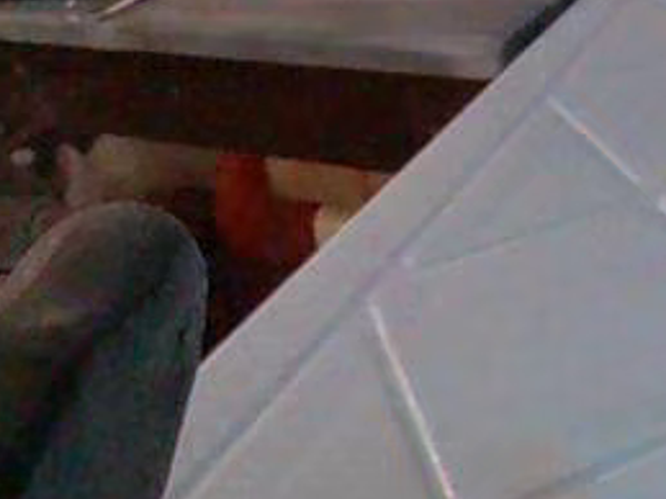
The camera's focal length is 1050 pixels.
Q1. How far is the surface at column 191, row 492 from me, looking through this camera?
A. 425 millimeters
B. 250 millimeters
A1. B

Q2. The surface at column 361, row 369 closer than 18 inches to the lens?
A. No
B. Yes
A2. B

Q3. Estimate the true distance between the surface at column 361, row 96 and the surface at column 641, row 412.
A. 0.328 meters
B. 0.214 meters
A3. A

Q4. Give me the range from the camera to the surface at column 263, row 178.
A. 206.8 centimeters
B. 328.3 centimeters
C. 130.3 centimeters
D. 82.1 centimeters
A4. C

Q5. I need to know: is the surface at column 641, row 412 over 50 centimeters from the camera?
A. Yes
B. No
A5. B

